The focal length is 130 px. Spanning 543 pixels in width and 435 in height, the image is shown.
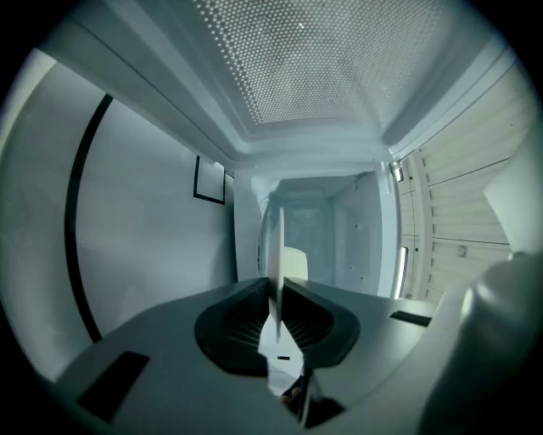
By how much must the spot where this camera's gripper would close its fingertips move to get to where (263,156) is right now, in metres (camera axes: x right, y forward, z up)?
(-0.018, 0.032, 0.124)

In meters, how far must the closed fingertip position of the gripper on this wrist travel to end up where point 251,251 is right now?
0.081

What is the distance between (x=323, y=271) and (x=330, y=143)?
402 mm

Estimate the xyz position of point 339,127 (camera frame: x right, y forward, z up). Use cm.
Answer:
(6.2, 9.5, 8.3)

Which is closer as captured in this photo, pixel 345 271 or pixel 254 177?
pixel 254 177

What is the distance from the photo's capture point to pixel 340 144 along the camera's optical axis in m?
0.116

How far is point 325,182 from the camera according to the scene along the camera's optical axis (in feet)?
0.777

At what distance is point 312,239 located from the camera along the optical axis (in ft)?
1.343

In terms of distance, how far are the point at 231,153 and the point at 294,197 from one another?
10.86 inches

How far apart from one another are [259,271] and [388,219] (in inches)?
7.85

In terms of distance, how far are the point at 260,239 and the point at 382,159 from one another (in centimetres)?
19.6

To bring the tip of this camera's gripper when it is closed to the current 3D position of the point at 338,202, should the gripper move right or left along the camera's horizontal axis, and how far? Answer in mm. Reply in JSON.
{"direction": "right", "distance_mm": 178}

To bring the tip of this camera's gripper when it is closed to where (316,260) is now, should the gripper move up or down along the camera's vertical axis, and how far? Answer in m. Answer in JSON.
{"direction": "down", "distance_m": 0.093}

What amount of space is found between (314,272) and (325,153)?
386 millimetres

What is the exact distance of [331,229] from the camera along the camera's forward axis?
396 millimetres

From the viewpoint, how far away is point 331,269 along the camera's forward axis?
1.287 feet

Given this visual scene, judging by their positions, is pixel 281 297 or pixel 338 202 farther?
pixel 338 202

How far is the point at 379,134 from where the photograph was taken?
0.298 feet

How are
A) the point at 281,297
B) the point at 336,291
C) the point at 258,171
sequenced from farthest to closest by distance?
the point at 258,171, the point at 281,297, the point at 336,291

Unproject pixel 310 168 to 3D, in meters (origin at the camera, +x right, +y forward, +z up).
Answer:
(0.052, 0.162, 0.065)

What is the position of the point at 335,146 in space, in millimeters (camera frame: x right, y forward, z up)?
(69, 120, 77)

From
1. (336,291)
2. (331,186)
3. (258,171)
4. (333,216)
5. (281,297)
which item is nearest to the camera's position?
(336,291)

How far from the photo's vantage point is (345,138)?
0.351ft

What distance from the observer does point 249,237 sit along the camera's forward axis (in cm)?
18.2

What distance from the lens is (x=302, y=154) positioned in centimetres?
13.7

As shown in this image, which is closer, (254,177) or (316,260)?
(254,177)

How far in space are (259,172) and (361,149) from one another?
5.17 inches
